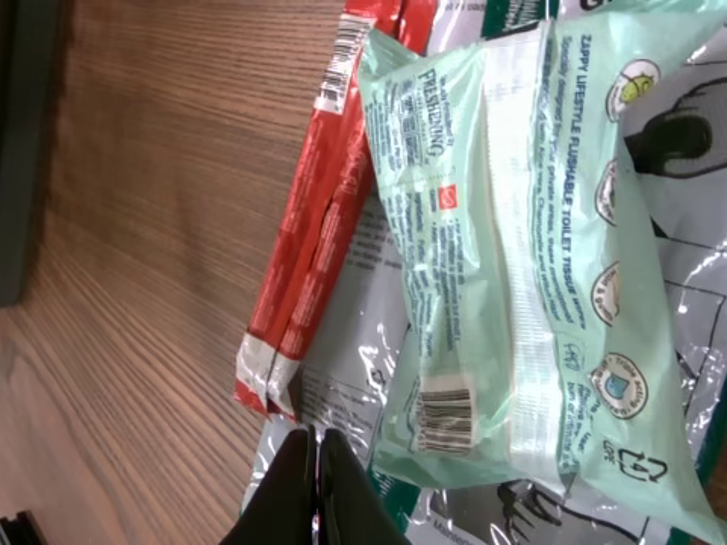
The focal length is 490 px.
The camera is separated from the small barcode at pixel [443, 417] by 4.8 in.
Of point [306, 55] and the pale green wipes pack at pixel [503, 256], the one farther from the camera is point [306, 55].
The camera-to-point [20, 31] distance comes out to 12.3 in.
